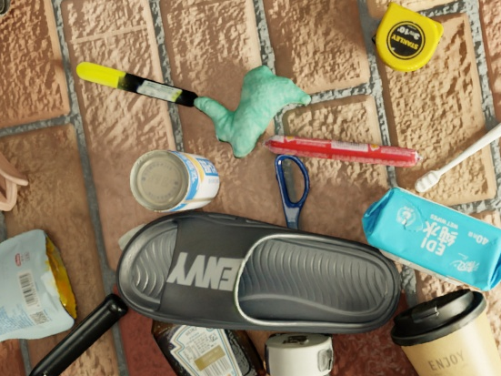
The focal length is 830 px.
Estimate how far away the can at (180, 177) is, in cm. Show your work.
Edges: (129, 181), (220, 180)
Real size parallel to the image plane ≈ 8.3 cm
Apparent size = √((220 − 129)² + (181 − 180)²) = 91 px
Distance = focal length × real size ÷ apparent size = 830 × 8.3 ÷ 91 = 75.7 cm
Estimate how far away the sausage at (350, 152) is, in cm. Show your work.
Edges: (263, 143), (419, 159)
Real size parallel to the image plane ≈ 14.9 cm
Apparent size = √((419 − 263)² + (159 − 143)²) = 157 px
Distance = focal length × real size ÷ apparent size = 830 × 14.9 ÷ 157 = 78.8 cm
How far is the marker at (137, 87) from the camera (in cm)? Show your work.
Edges: (76, 68), (194, 100)
Real size parallel to the image plane ≈ 12.1 cm
Apparent size = √((194 − 76)² + (100 − 68)²) = 122 px
Distance = focal length × real size ÷ apparent size = 830 × 12.1 ÷ 122 = 82.3 cm
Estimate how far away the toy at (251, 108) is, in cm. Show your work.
Edges: (218, 140), (290, 79)
Real size parallel to the image plane ≈ 9.1 cm
Apparent size = √((290 − 218)² + (140 − 79)²) = 94 px
Distance = focal length × real size ÷ apparent size = 830 × 9.1 ÷ 94 = 80.4 cm
